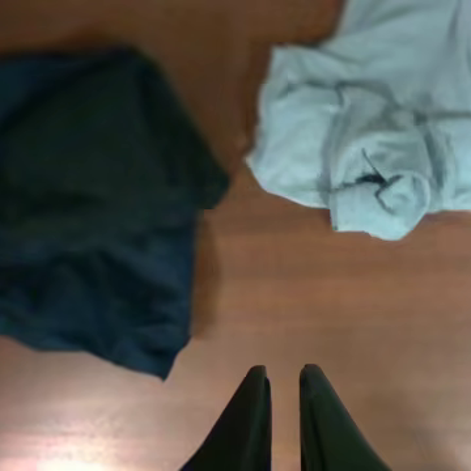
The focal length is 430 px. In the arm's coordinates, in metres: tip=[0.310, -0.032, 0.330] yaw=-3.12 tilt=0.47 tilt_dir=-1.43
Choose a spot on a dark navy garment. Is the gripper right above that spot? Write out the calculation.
Dark navy garment: pixel (88, 293)
Where the gripper would land: (308, 274)
Offset right in the picture ≈ -0.211 m
Offset up in the picture ≈ -0.019 m
Picture right, in the arm's axes = (cos(yaw), sin(yaw)) = (cos(-3.12), sin(-3.12)) = (-1.000, -0.022)
Picture up, in the arm's axes = (-sin(yaw), cos(yaw)) = (0.022, -1.000)
Move = offset right * picture right + offset up * picture up = -0.211 * (-1.000, -0.022) + (-0.019) * (0.022, -1.000) = (0.211, 0.024) m
Target = tip + move = (0.310, -0.032) + (0.211, 0.024) = (0.521, -0.008) m
Distance to move = sqrt(0.211^2 + 0.024^2) = 0.212 m
Lined up (within 0.02 m)? 0.212 >= 0.02, so no
